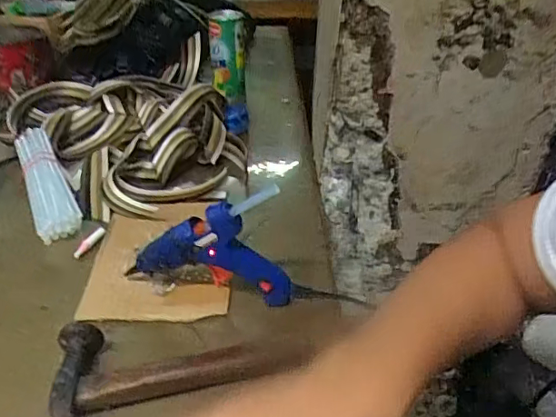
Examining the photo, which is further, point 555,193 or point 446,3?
point 446,3

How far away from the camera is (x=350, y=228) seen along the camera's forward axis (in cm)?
61.9

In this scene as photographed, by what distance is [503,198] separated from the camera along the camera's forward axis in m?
0.534

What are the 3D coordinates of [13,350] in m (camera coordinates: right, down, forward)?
(-0.211, 0.113, 0.420)

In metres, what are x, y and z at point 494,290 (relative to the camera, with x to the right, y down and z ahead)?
(0.140, 0.053, 0.340)

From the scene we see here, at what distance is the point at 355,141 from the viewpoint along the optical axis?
20.89 inches

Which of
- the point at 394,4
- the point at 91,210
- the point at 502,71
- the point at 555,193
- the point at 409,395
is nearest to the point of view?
the point at 409,395

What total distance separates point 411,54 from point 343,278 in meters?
0.287

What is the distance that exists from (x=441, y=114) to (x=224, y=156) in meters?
0.298

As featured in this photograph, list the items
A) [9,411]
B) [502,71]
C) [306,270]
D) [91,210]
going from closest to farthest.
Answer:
1. [9,411]
2. [502,71]
3. [306,270]
4. [91,210]

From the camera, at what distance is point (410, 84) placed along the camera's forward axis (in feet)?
1.516

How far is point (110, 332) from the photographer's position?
1.422ft

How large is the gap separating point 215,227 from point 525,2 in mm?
306

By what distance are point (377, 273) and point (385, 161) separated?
0.144m

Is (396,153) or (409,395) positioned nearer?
(409,395)

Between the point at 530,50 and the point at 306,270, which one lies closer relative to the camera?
the point at 530,50

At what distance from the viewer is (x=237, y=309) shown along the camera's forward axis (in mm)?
455

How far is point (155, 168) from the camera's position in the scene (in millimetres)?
626

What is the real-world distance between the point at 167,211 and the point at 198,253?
0.147 m

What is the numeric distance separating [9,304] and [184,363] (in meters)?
0.184

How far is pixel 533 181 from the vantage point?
0.524 meters

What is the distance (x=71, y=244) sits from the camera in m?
0.527

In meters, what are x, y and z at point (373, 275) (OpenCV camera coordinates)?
(0.108, 0.076, 0.597)
